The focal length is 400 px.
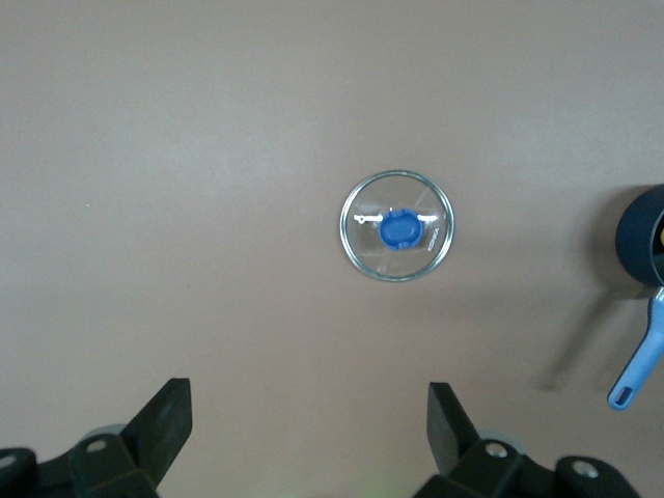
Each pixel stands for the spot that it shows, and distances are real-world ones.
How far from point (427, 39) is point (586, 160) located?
0.30 meters

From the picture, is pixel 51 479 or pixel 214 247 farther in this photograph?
pixel 214 247

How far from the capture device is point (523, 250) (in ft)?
2.03

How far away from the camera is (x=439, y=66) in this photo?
0.59 m

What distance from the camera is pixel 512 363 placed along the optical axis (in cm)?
64.5

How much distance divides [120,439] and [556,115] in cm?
66.7

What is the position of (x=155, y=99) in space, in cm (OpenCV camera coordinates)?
(-27.8, -23.8, 61.5)

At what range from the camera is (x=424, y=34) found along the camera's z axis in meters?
0.58

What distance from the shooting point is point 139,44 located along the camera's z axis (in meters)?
0.60

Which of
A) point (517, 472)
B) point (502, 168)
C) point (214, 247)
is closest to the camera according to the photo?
point (517, 472)

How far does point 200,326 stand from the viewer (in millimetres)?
663

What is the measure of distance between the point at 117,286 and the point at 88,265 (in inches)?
2.33

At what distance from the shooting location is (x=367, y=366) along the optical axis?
65.8 cm

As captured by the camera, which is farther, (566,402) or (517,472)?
(566,402)

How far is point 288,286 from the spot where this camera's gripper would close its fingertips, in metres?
0.49

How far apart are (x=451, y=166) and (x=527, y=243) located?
0.549ft

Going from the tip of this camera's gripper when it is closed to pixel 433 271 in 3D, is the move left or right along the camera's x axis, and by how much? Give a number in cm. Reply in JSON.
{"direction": "right", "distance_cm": 16.4}

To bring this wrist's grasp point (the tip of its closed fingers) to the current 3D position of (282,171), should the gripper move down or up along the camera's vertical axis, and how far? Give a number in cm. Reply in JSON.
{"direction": "up", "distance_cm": 18.9}

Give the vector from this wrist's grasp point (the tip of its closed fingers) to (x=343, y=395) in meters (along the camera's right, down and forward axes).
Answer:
(0.025, 0.174, 0.503)

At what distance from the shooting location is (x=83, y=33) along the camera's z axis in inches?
23.89

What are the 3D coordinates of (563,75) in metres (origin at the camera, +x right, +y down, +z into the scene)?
(0.334, -0.260, 0.582)

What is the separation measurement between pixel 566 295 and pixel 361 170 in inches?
14.79

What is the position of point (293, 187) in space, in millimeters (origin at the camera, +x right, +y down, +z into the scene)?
(-65, -103, 624)

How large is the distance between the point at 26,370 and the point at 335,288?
55.7 cm

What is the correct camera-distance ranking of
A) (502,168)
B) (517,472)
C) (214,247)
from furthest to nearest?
(214,247) → (502,168) → (517,472)

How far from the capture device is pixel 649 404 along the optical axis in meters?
0.64

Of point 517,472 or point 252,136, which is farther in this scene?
point 252,136
